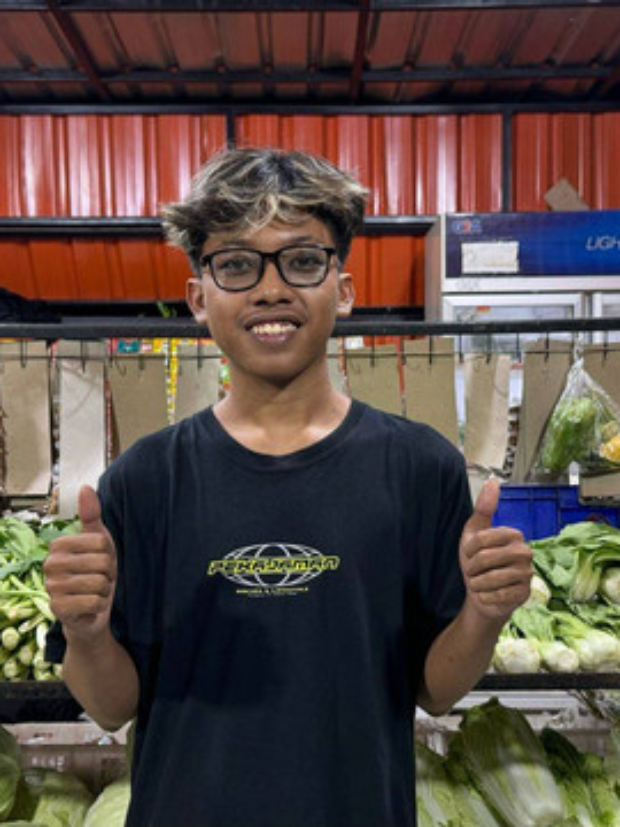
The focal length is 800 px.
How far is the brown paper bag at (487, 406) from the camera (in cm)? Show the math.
Opposite edges: (489, 354), (486, 470)
True size ≈ 33.8 cm
Apparent size = √((489 - 486)² + (470 - 354)²) = 116 px
Depth = focal length × true size / apparent size = 800 × 33.8 / 116 = 233.1 cm
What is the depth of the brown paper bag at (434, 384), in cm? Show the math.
Opposite edges: (448, 337), (451, 442)
True size ≈ 30.7 cm
Apparent size = √((451 - 448)² + (442 - 337)²) = 105 px
Depth = focal length × true size / apparent size = 800 × 30.7 / 105 = 233.9 cm
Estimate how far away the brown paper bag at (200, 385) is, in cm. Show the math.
Opposite edges: (196, 341), (194, 413)
True size ≈ 20.7 cm
Apparent size = √((196 - 194)² + (413 - 341)²) = 72 px
Depth = focal length × true size / apparent size = 800 × 20.7 / 72 = 230.0 cm
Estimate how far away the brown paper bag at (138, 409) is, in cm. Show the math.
Opposite edges: (117, 356), (126, 448)
True size ≈ 26.7 cm
Apparent size = √((126 - 117)² + (448 - 356)²) = 92 px
Depth = focal length × true size / apparent size = 800 × 26.7 / 92 = 232.2 cm
